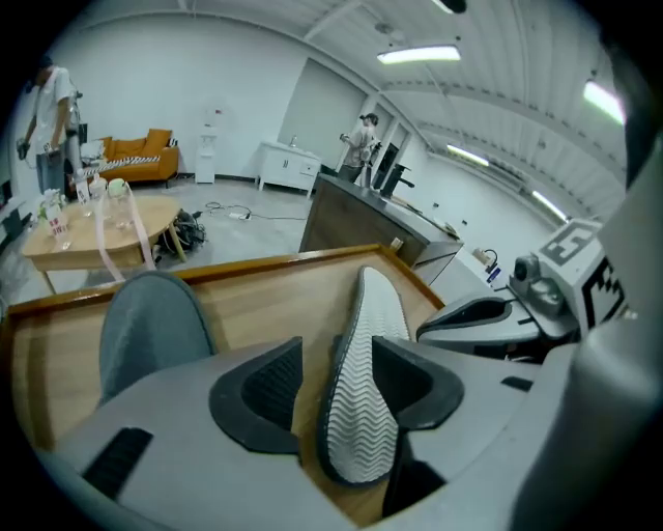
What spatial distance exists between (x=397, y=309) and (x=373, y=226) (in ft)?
0.895

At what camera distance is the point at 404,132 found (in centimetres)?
344.3

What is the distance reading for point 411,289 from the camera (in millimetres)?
293

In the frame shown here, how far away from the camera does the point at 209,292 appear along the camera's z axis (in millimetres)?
133

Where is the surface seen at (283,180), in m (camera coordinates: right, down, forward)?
(-0.883, -1.389, 2.404)

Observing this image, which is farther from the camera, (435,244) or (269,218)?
(269,218)

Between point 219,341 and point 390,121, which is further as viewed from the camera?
point 390,121

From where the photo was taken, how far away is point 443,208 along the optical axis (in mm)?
4211

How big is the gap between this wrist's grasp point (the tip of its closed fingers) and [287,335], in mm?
68

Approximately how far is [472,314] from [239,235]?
4.985 feet

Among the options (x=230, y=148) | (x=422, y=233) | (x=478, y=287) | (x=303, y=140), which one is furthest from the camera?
(x=303, y=140)

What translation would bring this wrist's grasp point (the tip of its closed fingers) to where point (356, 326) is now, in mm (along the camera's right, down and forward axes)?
(13, 10, 40)

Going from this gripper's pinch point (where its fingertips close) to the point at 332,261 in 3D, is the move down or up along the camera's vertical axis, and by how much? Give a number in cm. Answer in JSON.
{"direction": "up", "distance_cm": 5.5}

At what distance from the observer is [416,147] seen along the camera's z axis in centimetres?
379.7

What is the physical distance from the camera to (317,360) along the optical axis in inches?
5.31

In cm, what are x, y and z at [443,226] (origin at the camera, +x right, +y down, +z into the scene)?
(55.0, -18.5, 69.4)

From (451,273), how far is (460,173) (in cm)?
444.2

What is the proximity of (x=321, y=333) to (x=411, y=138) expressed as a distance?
537.5 cm

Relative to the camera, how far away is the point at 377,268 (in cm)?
30.4

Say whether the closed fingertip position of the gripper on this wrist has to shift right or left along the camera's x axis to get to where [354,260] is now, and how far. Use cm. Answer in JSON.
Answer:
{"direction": "right", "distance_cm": 2.8}

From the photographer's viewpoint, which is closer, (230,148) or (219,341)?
(219,341)

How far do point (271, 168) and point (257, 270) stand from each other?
8.717ft

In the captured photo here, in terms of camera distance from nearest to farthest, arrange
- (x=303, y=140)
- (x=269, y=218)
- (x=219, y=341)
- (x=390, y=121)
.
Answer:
(x=219, y=341), (x=269, y=218), (x=303, y=140), (x=390, y=121)

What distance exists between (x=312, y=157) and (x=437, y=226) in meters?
2.491

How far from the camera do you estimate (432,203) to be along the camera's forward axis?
4453 millimetres

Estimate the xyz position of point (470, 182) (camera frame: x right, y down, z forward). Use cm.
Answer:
(395.7, -237.1, 342.5)

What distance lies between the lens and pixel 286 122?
6.943 ft
